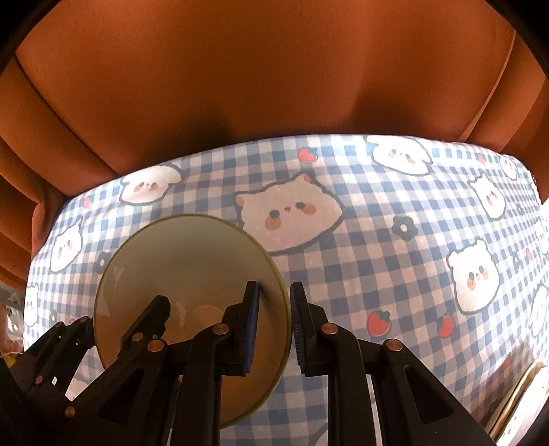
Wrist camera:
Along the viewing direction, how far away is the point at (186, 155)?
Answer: 259 mm.
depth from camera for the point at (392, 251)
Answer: 177 mm.
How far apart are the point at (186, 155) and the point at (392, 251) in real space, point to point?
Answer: 276 mm.
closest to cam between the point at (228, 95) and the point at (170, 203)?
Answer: The point at (228, 95).
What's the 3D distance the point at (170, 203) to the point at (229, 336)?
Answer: 194 mm.
